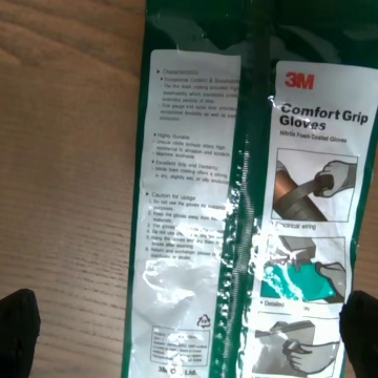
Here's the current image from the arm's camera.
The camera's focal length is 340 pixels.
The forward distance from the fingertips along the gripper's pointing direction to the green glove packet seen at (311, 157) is 105 millimetres.
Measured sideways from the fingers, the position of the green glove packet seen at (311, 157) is 68 millimetres right.
